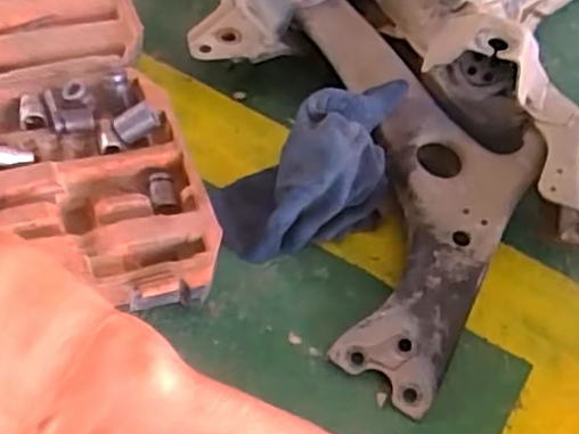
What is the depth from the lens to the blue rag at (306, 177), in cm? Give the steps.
Opposite edges: (226, 248), (406, 83)
Real span parallel to the image plane ≈ 24.4 cm
Apparent span = √((406 - 226)² + (248 - 83)²) = 244 px
Focal length ≈ 680 px
Depth = focal length · real span / apparent span = 680 · 24.4 / 244 = 68.0 cm
